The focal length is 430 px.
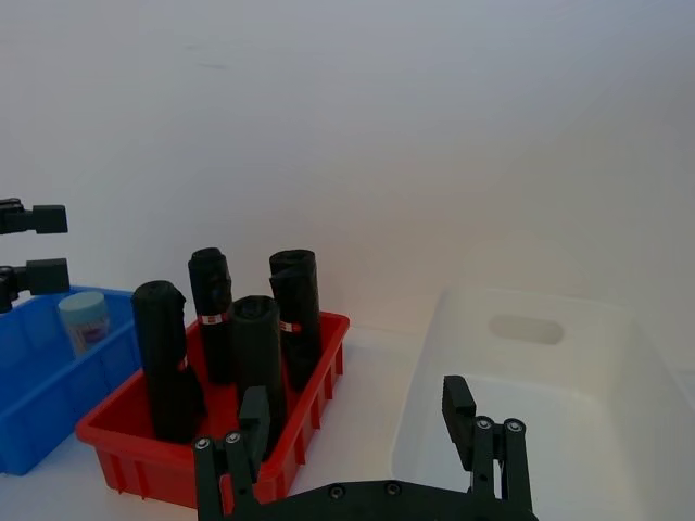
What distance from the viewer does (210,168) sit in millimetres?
597

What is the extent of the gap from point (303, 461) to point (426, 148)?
364 millimetres

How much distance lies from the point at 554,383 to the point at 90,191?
0.709m

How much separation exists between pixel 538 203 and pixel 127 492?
50.7cm

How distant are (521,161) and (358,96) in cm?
20.2

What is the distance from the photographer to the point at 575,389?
0.463 meters

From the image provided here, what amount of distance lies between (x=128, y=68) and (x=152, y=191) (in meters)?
0.169

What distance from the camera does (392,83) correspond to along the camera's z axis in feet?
1.603

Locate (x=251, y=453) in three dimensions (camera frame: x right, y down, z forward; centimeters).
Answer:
(-3.2, 6.5, 14.3)

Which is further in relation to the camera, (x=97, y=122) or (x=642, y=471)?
(x=97, y=122)

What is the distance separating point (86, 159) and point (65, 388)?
15.16 inches

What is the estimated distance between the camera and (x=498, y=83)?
458 mm

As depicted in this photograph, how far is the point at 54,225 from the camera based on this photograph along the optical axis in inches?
11.07

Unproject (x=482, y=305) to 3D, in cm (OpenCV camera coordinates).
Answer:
(15.3, 5.0, 47.7)

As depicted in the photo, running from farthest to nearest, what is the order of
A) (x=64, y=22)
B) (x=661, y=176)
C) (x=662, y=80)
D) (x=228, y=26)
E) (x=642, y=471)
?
(x=64, y=22), (x=228, y=26), (x=661, y=176), (x=662, y=80), (x=642, y=471)

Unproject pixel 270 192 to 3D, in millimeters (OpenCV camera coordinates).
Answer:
(-102, -93, 585)

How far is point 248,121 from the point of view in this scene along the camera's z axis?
0.555m

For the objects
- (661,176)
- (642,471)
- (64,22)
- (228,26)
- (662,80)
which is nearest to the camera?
(642,471)

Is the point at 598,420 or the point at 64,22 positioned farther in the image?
the point at 64,22

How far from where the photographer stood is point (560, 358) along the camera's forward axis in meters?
0.465

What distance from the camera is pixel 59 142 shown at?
0.650 meters

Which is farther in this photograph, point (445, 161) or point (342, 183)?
point (342, 183)

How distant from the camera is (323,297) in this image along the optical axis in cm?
62.8
